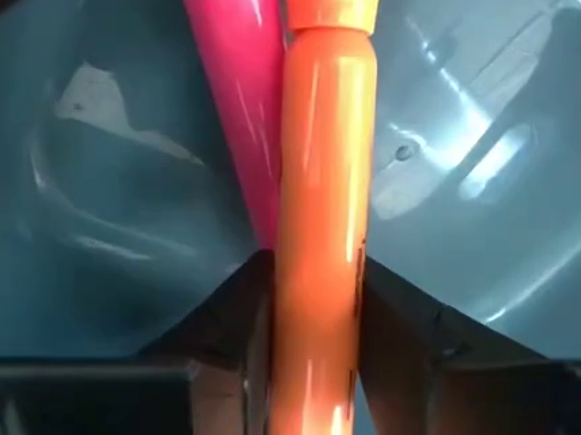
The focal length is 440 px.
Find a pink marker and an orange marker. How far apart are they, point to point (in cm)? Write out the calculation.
Pink marker: at (229, 70), depth: about 8.8 cm
Orange marker: at (324, 151), depth: about 8.2 cm
Offset in the image plane: about 2.5 cm
Depth offset = 8.8 - 8.2 = 0.6 cm
Total distance = sqrt(offset in the image plane^2 + depth offset^2) = sqrt(2.5^2 + 0.6^2) = 2.6 cm
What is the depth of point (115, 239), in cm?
12.1
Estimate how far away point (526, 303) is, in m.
0.15
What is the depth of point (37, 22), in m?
0.09
